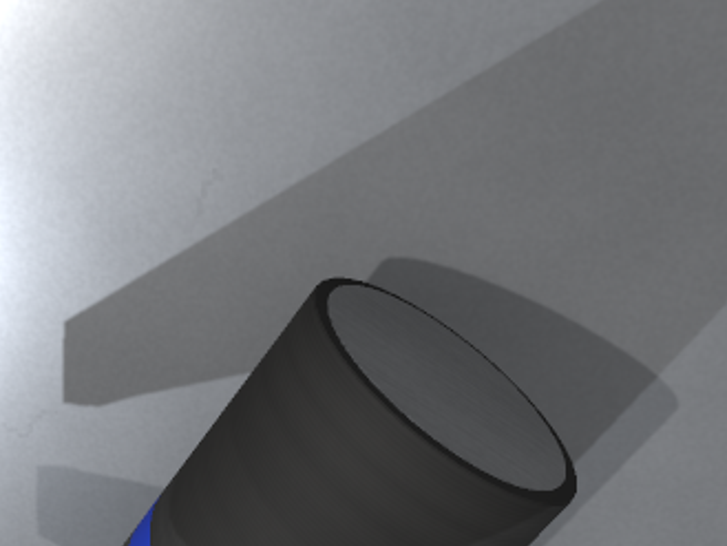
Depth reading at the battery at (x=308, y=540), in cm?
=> Maybe 8.9 centimetres.
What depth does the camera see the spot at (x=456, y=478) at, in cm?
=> Looks like 8.5 centimetres.
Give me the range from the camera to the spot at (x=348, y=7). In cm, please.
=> Somewhere near 10.2 centimetres.
